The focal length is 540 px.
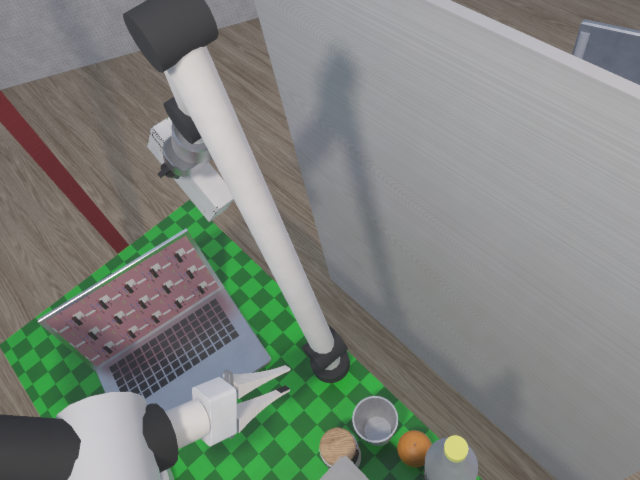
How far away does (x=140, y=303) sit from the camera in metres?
1.114

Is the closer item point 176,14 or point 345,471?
point 176,14

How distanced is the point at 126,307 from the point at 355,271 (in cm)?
96.7

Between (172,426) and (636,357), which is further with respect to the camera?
(636,357)

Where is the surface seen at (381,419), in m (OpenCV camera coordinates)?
(0.116, 0.337, 1.019)

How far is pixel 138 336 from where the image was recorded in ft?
3.813

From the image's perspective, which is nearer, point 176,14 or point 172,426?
point 176,14

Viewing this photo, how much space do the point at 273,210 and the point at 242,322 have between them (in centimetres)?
52.1

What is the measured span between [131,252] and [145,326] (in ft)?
0.797

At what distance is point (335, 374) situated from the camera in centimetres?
104.7

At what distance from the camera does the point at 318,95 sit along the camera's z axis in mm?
1246

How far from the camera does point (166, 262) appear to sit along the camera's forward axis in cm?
109.0

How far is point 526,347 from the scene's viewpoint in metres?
1.281

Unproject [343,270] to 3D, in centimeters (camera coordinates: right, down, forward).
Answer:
(8.8, 11.4, 202.2)

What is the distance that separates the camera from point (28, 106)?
3.162 metres

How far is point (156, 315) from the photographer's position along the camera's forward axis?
1.156 meters

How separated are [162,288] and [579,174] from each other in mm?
803
